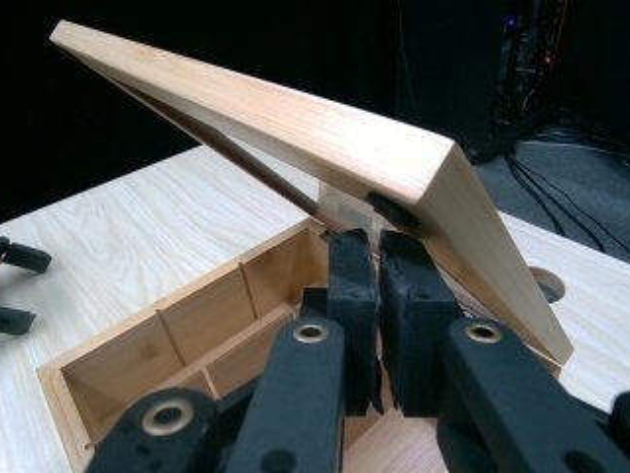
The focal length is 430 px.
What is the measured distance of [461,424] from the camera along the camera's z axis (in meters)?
0.068

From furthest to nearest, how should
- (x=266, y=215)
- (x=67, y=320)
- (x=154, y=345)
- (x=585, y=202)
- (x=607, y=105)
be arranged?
(x=607, y=105)
(x=585, y=202)
(x=266, y=215)
(x=67, y=320)
(x=154, y=345)

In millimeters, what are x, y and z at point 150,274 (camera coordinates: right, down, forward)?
(-177, 41, 469)

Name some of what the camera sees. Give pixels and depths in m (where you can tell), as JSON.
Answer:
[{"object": "tilted lid", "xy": [312, 127]}, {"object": "box", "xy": [203, 326], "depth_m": 0.345}]

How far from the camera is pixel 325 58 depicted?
1515 mm

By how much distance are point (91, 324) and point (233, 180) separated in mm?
280

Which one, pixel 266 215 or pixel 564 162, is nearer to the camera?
pixel 266 215

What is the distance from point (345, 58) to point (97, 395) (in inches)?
60.64

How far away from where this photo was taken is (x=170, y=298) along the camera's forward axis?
0.321 m

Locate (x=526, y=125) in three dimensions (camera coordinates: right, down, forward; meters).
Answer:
(1.020, -0.536, 2.010)

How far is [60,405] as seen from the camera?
0.259 meters

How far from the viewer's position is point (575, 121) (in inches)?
84.77

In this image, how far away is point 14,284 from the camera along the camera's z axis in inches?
19.15

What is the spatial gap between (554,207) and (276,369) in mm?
1778

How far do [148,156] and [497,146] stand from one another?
147.1 cm

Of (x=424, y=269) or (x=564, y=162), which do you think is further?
(x=564, y=162)

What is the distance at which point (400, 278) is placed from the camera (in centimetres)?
8.1

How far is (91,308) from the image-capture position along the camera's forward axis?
17.29 inches
